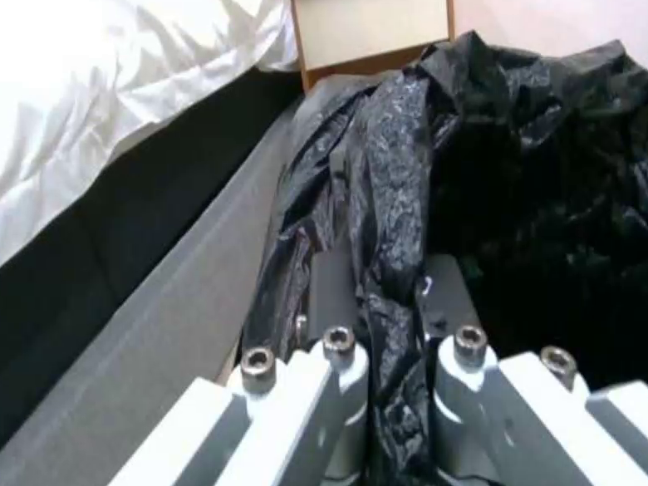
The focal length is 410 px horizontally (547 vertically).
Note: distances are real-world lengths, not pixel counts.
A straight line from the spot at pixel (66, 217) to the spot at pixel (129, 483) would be 0.518 metres long.
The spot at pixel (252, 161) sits 0.946 metres from the camera.
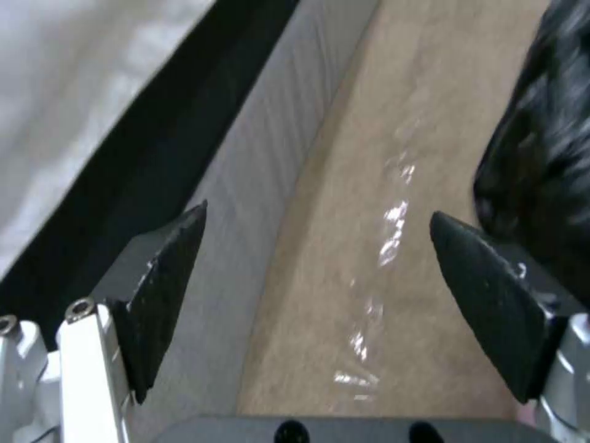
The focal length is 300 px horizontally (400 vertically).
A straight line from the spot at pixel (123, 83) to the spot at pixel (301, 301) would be 0.296 metres long.
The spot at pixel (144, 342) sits 0.092 metres from the camera.
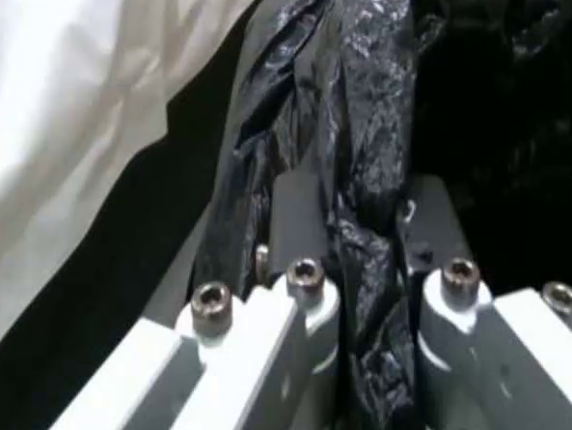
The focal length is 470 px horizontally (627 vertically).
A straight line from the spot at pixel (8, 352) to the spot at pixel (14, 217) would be 0.078 metres long.
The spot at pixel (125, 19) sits 0.300 metres from the camera.
